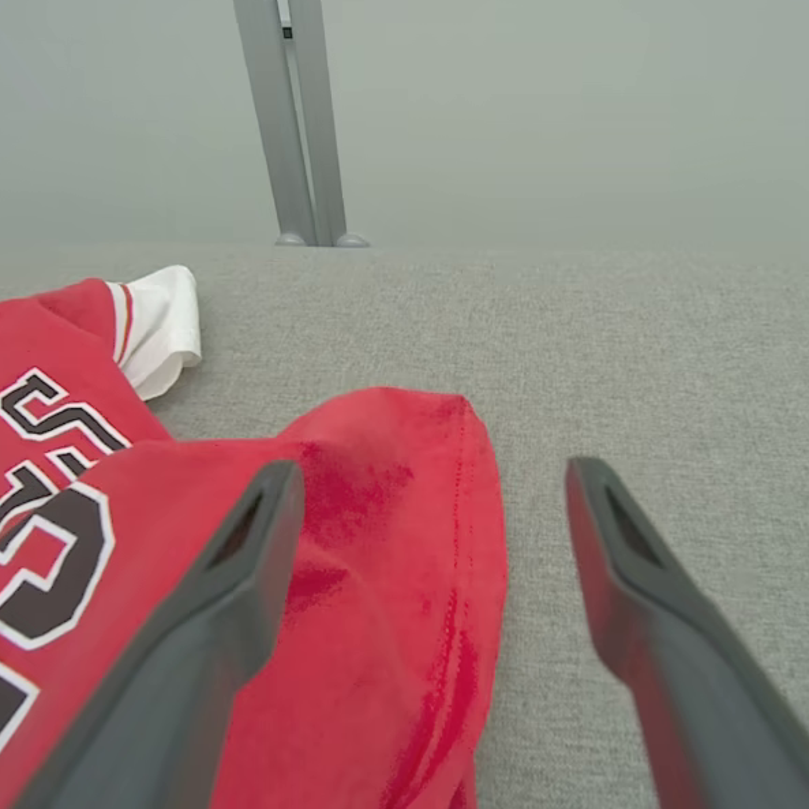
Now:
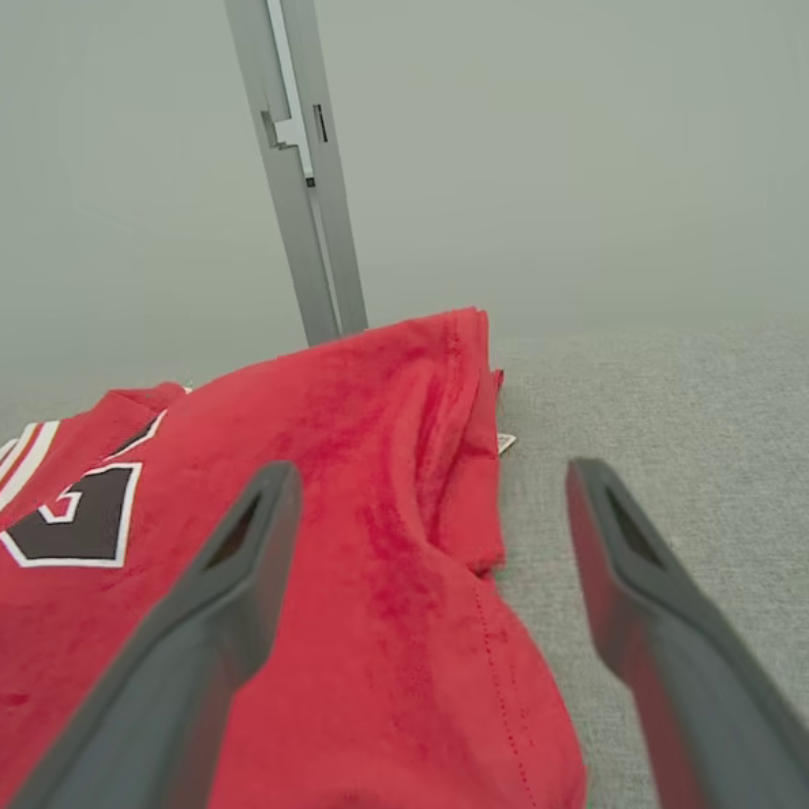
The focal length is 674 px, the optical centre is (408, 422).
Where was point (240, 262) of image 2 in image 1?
[207, 126]
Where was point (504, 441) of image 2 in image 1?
[455, 377]
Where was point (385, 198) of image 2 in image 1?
[370, 66]
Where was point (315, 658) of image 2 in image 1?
hidden
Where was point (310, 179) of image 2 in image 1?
[287, 29]
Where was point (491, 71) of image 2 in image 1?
out of view
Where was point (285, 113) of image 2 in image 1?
out of view
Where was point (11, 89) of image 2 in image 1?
out of view
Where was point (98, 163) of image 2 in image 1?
out of view
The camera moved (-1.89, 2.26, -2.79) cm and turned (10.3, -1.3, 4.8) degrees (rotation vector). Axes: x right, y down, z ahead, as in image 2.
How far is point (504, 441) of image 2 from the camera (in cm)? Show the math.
In image 1: (455, 377)
Lens distortion: small
Without the rotation = (455, 377) rotated by (-10.3, 1.3, -4.8) degrees = (472, 494)
Shift in y = 494 − 441 = 53 px
Pixels from centre = 494 − 422 = 72 px
Depth = (focal length × move down − pixels from centre × move ahead) / shift = (674 × 2.26 − 72 × (-2.79)) / 53 = (1523.24 − (-200.88)) / 53 = 1724.12 / 53 = 32.5 cm
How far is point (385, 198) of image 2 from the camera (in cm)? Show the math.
In image 1: (370, 66)
Lens distortion: small
Without the rotation = (370, 66) rotated by (-10.3, 1.3, -4.8) degrees = (365, 213)
Shift in x = 365 − 385 = -20 px
Pixels from centre = 365 − 408 = -43 px
Depth = (focal length × move right − pixels from centre × move ahead) / shift = (674 × (-1.89) − (-43) × (-2.79)) / (-20) = (-1273.86 − 119.97) / (-20) = -1393.83 / (-20) = 69.7 cm
